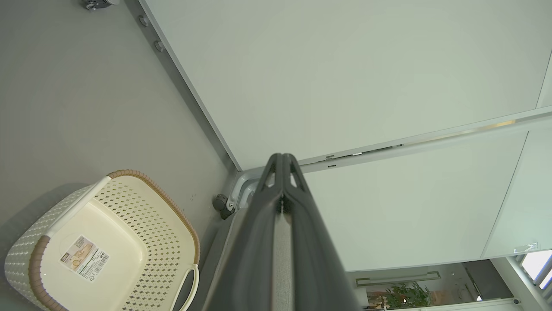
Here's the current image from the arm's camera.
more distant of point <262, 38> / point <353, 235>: point <353, 235>
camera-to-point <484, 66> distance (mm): 618
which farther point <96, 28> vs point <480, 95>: point <480, 95>
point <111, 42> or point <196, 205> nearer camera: point <111, 42>
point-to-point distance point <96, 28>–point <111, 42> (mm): 44
